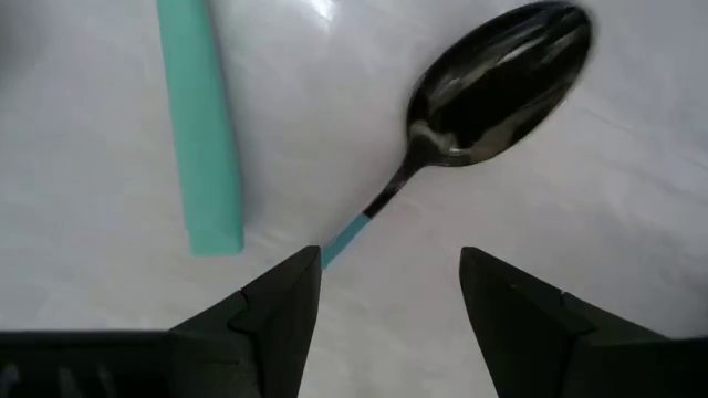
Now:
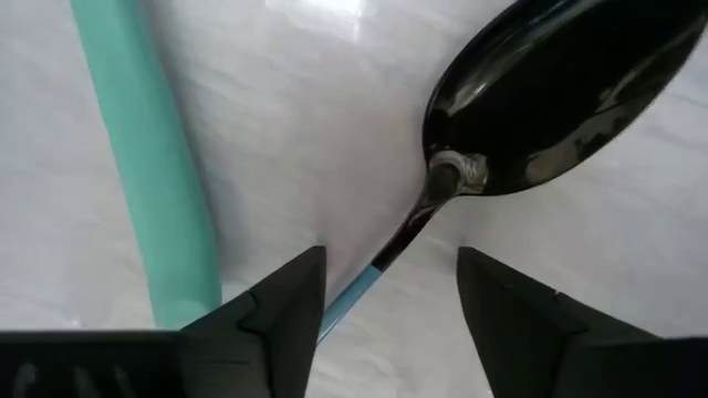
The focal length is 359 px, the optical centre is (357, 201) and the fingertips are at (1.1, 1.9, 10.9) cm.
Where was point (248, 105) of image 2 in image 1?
[270, 82]
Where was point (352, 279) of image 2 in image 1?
[346, 225]
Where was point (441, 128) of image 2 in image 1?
[422, 111]
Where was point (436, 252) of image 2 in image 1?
[410, 209]
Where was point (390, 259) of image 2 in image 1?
[377, 210]
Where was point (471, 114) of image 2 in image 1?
[445, 101]
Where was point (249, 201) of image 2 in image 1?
[267, 155]
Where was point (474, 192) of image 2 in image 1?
[441, 162]
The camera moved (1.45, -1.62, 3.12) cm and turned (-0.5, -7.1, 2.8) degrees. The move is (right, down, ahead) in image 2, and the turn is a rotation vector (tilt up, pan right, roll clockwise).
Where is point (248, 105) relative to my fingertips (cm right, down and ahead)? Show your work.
In image 1: (270, 82)
Lens distortion: small
Corrected for the turn = (270, 82) rotated by (0.5, 7.1, -2.8) degrees = (310, 85)
Shift in x = 310 - 248 = 62 px
Pixels from centre = 310 - 357 = -47 px
Depth = (focal length · move right - pixels from centre · move ahead) / shift = (359 · 1.45 - (-47) · 3.12) / 62 = (520.55 - (-146.64)) / 62 = 667.19 / 62 = 10.8 cm
Right of the camera = (x - centre x) · depth / focal length = (248 - 357) · 10.8 / 359 = -3.3 cm
Down from the camera = (y - centre y) · depth / focal length = (105 - 201) · 10.8 / 359 = -2.9 cm
Offset = (right, down, depth) - fingertips = (-3.3, -2.9, 10.8) - (1.1, 1.9, 10.9) = (-4.4, -4.8, -0.1) cm
If I closed now, would that point be between the fingertips? no
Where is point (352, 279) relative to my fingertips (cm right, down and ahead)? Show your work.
In image 1: (346, 225)
Lens distortion: small
Corrected for the turn = (346, 225) rotated by (0.5, 7.1, -2.8) degrees = (392, 221)
Shift in y = 221 - 279 = -58 px
Pixels from centre = 221 - 201 = 20 px
Depth = (focal length · move down - pixels from centre · move ahead) / shift = (359 · (-1.62) - 20 · 3.12) / (-58) = (-581.58 - 62.4) / (-58) = -643.98 / (-58) = 11.1 cm
Right of the camera = (x - centre x) · depth / focal length = (352 - 357) · 11.1 / 359 = -0.2 cm
Down from the camera = (y - centre y) · depth / focal length = (279 - 201) · 11.1 / 359 = 2.4 cm
Offset = (right, down, depth) - fingertips = (-0.2, 2.4, 11.1) - (1.1, 1.9, 10.9) = (-1.3, 0.5, 0.2) cm
If I closed now, would that point be between the fingertips? yes
